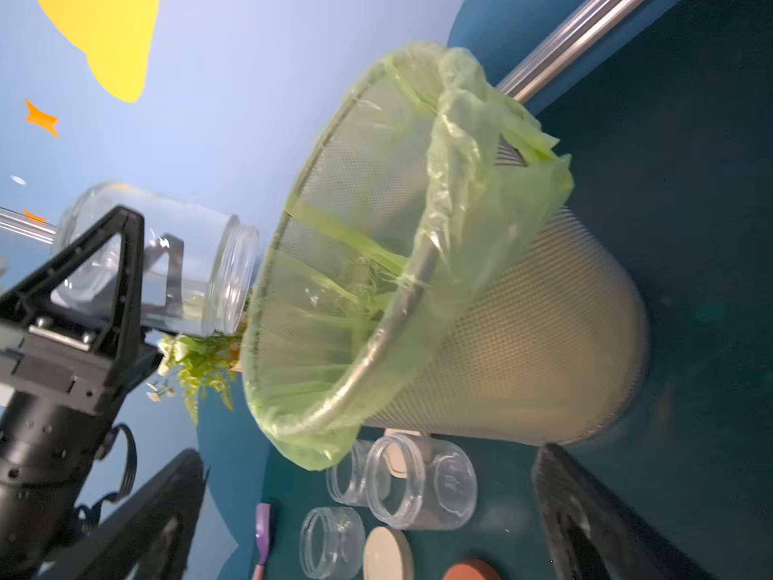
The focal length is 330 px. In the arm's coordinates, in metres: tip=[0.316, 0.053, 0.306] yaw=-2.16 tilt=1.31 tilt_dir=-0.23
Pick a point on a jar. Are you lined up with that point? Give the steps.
Jar: pixel (202, 242)
Spot straight below the gripper: (702, 526)
Gap right in the picture ~ -0.096 m
Gap up in the picture ~ 0.126 m
Picture right, in the arm's axes = (cos(yaw), sin(yaw)) = (cos(-2.16), sin(-2.16)) = (-0.556, -0.831)
Picture up, in the arm's axes = (-sin(yaw), cos(yaw)) = (0.831, -0.556)
Move = gap right * picture right + gap up * picture up = -0.096 * (-0.556, -0.831) + 0.126 * (0.831, -0.556) = (0.158, 0.010) m
Target = tip + move = (0.316, 0.053) + (0.158, 0.010) = (0.474, 0.063) m
Distance to move = sqrt(0.158**2 + 0.010**2) = 0.158 m
Lined up (within 0.02 m)? 0.158 >= 0.02, so no
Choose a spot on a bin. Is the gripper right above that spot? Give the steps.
Bin: pixel (526, 335)
Spot straight below the gripper: (702, 526)
Gap right in the picture ~ 0.001 m
Gap up in the picture ~ 0.081 m
Picture right, in the arm's axes = (cos(yaw), sin(yaw)) = (cos(-2.16), sin(-2.16)) = (-0.556, -0.831)
Picture up, in the arm's axes = (-sin(yaw), cos(yaw)) = (0.831, -0.556)
Move = gap right * picture right + gap up * picture up = 0.001 * (-0.556, -0.831) + 0.081 * (0.831, -0.556) = (0.067, -0.046) m
Target = tip + move = (0.316, 0.053) + (0.067, -0.046) = (0.383, 0.007) m
Distance to move = sqrt(0.067**2 + (-0.046)**2) = 0.081 m
Lined up (within 0.02 m)? 0.081 >= 0.02, so no
